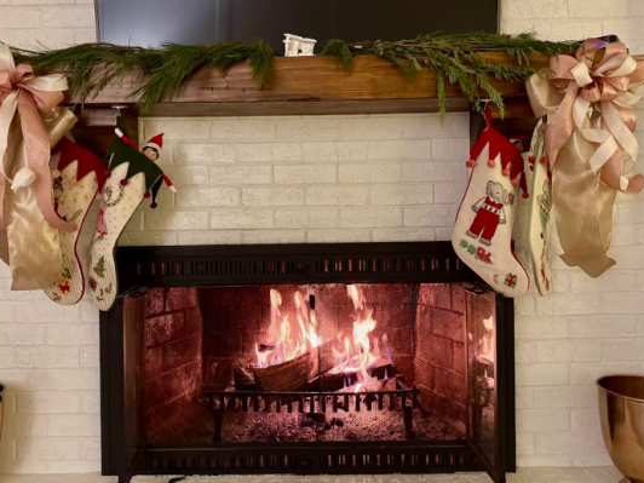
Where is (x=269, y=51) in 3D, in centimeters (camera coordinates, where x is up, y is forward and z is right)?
(56, 156, -16)

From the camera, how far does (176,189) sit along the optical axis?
6.10 feet

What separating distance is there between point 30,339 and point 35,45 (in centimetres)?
105

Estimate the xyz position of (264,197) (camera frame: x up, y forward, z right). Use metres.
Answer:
(0.16, 1.88, -0.21)

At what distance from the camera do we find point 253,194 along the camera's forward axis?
1.88 metres

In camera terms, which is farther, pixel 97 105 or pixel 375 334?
pixel 375 334

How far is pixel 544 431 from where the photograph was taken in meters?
1.93

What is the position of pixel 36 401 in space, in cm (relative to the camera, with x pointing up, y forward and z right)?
(-57, 188, -103)

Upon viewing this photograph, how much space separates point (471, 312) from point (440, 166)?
0.54 meters

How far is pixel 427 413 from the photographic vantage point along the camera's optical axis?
6.53 feet

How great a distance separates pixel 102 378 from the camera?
1.85 m

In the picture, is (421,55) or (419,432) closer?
(421,55)

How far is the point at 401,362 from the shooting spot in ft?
6.55

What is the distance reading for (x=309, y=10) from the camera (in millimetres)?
1740

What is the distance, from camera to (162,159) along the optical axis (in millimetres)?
1866

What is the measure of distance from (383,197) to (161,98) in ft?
2.67

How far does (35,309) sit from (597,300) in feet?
6.66

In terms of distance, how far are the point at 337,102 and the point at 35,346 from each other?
1369 millimetres

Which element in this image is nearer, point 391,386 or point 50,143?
point 50,143

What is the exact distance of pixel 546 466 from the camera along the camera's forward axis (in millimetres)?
1927

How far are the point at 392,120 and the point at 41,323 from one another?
1455 mm
